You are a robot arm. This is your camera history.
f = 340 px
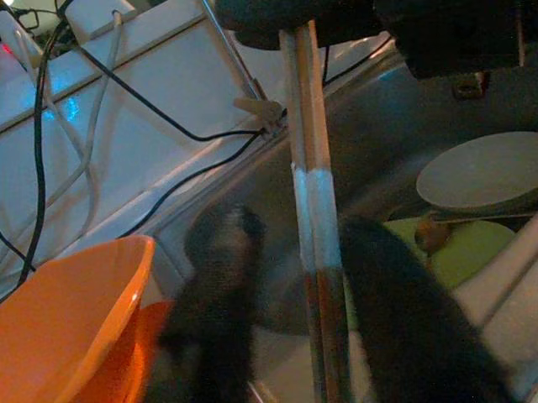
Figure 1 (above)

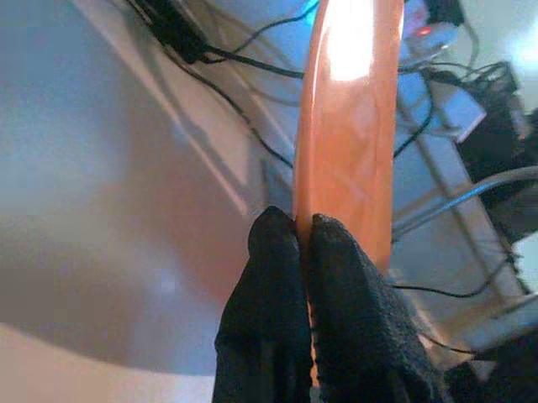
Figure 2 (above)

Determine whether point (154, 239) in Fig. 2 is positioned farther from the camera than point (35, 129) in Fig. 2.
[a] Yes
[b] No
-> a
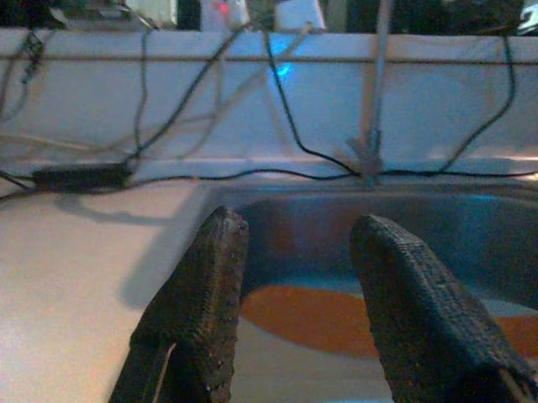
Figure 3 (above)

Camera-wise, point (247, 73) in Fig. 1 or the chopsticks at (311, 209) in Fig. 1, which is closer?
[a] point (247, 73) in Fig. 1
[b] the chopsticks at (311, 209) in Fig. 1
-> b
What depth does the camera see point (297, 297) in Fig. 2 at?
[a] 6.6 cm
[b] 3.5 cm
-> a
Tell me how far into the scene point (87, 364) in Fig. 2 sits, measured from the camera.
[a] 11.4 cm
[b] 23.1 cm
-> a
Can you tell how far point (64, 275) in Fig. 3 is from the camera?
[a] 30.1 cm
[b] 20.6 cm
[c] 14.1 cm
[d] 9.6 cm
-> a
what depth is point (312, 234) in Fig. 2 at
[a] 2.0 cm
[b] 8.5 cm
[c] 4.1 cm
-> b
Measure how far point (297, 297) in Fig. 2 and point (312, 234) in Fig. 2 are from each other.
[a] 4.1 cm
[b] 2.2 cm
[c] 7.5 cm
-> b
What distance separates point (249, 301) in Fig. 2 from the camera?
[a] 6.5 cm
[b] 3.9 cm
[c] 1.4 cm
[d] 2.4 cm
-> a
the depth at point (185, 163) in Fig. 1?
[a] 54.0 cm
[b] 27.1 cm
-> a
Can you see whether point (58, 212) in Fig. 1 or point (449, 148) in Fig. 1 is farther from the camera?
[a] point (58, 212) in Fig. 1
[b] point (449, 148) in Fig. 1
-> b
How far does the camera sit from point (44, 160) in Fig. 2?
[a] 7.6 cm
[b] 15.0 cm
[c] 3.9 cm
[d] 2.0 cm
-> b
